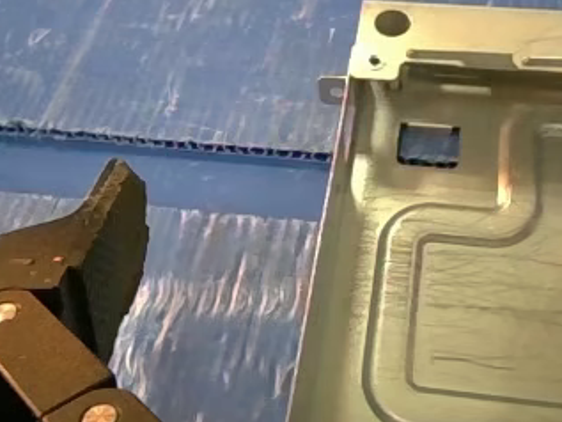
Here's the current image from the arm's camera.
- depth from camera for pixel (254,332)
- Close to 17.9 cm.
- am i right that pixel (236,367) is further from camera than pixel (272,100)
- nope
- Find the distance between pixel (167,93) and the camera.
- The depth is 22.2 cm.
- Can you tell how far pixel (454,252) is from the camera?
- Pixel (454,252) sits about 17.8 cm away.
